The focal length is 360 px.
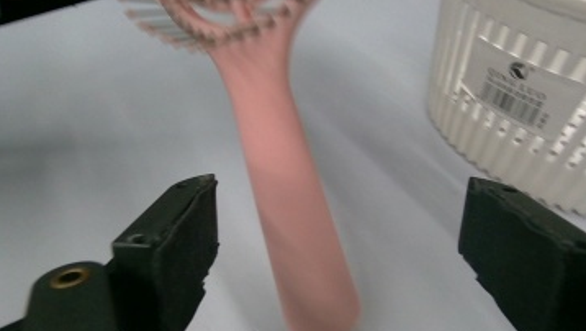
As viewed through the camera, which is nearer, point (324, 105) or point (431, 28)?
point (324, 105)

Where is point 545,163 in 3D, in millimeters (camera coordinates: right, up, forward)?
(116, 1, 159)

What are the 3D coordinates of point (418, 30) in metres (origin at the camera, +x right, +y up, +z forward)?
(0.105, 0.113, 0.295)

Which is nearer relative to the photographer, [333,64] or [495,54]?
[495,54]

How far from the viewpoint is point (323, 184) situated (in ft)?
0.668

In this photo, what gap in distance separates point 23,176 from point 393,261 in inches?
9.32

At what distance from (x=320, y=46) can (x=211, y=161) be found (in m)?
0.140

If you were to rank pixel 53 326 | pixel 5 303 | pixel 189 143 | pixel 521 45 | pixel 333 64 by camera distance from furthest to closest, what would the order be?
pixel 333 64, pixel 189 143, pixel 5 303, pixel 521 45, pixel 53 326

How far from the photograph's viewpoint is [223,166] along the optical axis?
0.222 metres

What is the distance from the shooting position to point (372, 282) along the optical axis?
0.163 m

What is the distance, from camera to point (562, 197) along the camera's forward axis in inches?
6.61

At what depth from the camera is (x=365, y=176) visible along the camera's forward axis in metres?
0.204

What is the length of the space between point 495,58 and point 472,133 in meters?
0.046

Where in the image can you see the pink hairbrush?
[283,179]

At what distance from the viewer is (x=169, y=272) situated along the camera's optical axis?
67 mm

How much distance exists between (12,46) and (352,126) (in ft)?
1.143

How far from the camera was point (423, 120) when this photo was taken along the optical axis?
0.744 feet

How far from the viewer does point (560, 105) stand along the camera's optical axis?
13.7cm
